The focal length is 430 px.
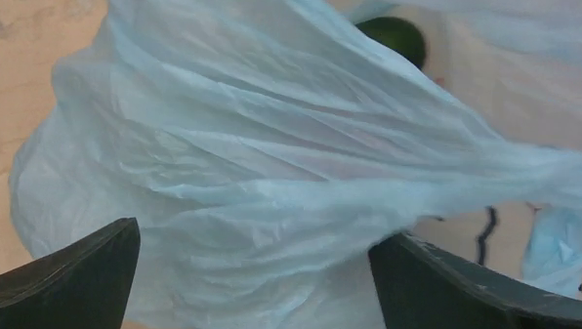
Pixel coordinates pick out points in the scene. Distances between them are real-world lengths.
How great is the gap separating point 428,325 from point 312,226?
4.8 cm

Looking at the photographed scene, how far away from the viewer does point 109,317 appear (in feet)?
0.380

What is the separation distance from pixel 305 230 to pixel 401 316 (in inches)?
1.50

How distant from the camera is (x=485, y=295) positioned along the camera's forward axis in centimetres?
8.1

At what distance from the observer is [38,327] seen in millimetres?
78

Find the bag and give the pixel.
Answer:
(246, 141)

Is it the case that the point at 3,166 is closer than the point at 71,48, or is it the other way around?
the point at 3,166

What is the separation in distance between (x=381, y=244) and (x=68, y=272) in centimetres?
8.9

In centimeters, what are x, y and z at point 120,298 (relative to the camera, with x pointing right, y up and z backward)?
(-5.2, -4.1, -12.6)

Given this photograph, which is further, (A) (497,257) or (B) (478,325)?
(A) (497,257)

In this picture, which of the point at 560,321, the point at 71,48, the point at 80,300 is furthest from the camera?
the point at 71,48

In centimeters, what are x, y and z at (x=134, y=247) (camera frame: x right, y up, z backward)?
(-5.3, -2.8, -14.0)

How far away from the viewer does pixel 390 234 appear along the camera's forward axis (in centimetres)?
13.1

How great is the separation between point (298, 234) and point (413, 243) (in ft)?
0.123

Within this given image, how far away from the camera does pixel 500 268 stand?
12.10 inches

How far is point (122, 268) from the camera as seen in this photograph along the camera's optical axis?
0.417 feet

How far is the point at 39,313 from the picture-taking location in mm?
78

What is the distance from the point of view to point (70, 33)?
32.7cm
